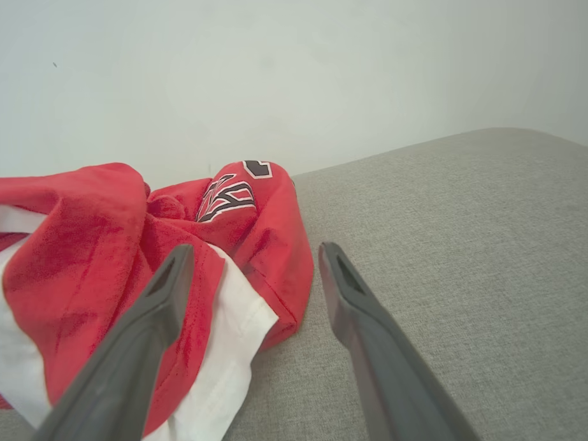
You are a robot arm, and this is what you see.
Query: Where along the depth axis is pixel (198, 164), counting from the camera? A rough figure will do.
Result: 62 centimetres
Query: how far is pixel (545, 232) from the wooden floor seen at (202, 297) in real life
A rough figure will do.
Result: not in frame
